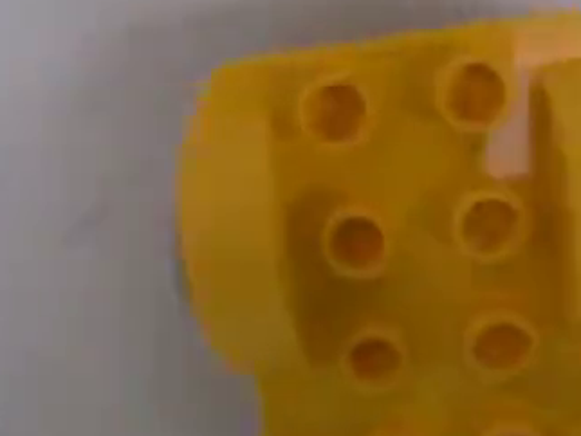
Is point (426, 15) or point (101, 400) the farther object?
point (101, 400)

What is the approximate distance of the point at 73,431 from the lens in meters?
0.128

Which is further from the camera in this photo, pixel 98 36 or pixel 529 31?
pixel 98 36

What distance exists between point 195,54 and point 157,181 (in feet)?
0.068

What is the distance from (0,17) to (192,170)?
1.91 inches

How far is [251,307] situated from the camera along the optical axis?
0.083 m

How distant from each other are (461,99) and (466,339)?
0.094ft

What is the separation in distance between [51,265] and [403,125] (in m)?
0.067

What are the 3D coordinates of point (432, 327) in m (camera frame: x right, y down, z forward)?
(0.017, 0.013, 0.086)

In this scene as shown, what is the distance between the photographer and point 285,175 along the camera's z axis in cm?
8.3

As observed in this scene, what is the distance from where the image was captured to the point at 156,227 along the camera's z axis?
115mm

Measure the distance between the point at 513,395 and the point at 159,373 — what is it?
0.201ft

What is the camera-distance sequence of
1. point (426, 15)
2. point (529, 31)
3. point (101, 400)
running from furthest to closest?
point (101, 400) > point (426, 15) > point (529, 31)

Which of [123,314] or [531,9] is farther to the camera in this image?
[123,314]

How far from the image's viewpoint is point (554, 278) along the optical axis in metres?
0.083

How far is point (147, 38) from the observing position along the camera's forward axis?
0.107 m

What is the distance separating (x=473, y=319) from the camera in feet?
0.279

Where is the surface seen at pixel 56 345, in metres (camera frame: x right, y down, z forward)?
(-0.040, 0.022, 0.123)

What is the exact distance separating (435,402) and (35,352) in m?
0.071

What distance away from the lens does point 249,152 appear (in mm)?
80

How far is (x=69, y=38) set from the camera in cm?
10.8

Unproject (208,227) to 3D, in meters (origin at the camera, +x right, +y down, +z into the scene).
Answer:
(-0.009, 0.001, 0.080)

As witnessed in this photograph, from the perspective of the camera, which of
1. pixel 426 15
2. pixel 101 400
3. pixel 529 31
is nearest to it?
pixel 529 31
